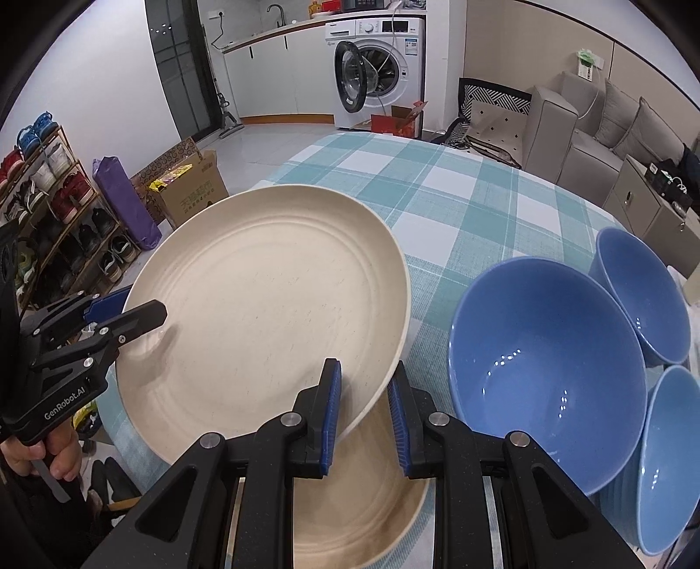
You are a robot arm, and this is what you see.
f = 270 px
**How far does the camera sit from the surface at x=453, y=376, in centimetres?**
Seen from the camera, the surface at x=453, y=376 lies at a depth of 13 cm.

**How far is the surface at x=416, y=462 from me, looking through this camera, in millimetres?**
Relative to the camera, the surface at x=416, y=462 sits at a depth of 64 mm.

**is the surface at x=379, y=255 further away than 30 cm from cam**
No.

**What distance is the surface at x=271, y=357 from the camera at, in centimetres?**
Relative to the camera, the surface at x=271, y=357 sits at a depth of 14 cm.

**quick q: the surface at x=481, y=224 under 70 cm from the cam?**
Yes.

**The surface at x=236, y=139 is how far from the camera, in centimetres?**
The surface at x=236, y=139 appears at a camera distance of 178 cm.

